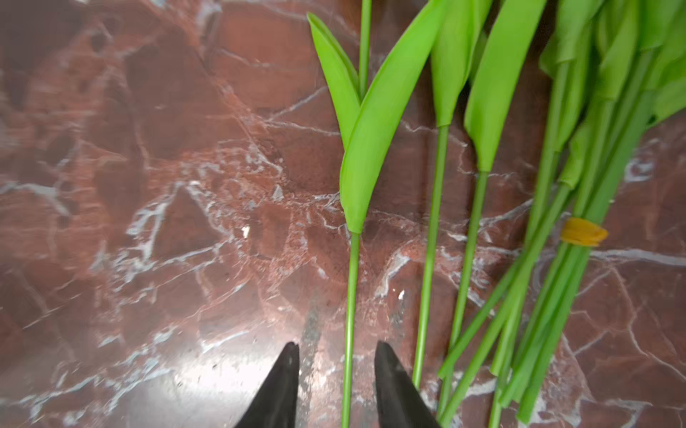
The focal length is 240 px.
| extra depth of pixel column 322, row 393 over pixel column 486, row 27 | 1.2 inches |
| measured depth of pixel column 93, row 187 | 5.8 inches |
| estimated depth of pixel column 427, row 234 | 5.4 inches |
